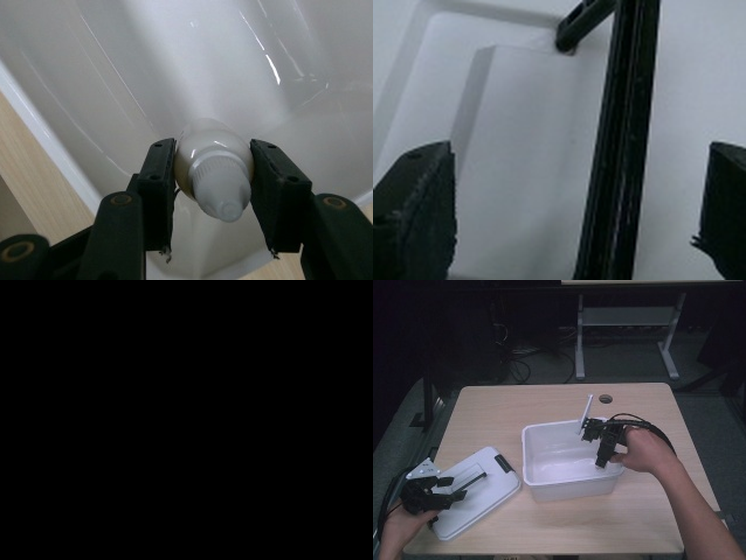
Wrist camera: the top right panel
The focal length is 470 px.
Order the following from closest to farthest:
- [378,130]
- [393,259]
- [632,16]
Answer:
1. [393,259]
2. [632,16]
3. [378,130]

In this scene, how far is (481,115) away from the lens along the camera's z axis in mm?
153

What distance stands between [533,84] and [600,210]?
0.226 feet

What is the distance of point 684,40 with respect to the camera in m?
0.17

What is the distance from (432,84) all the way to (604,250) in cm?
9.3

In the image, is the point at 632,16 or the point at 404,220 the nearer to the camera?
the point at 404,220

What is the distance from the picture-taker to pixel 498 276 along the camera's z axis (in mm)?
131

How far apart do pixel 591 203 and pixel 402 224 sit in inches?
1.81

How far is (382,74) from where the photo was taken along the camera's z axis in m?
0.16

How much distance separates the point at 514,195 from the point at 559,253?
2.2cm

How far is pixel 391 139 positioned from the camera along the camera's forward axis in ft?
0.49

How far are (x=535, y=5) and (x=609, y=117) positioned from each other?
3.12 inches

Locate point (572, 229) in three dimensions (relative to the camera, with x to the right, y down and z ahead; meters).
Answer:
(0.004, 0.026, 0.138)

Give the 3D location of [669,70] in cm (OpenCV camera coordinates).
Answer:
(3.9, -2.5, 16.8)

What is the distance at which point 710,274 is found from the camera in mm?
140

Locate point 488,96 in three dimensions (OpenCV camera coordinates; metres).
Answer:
(-0.024, -0.015, 0.155)

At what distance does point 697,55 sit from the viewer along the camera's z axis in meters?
0.17

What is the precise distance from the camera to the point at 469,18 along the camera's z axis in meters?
0.17

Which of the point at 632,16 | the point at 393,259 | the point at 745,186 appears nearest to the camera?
the point at 393,259

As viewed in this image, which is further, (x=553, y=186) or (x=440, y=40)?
(x=440, y=40)

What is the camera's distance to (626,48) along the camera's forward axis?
0.395ft

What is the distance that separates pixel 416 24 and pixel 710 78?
0.349 ft

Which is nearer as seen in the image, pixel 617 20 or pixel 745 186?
pixel 745 186
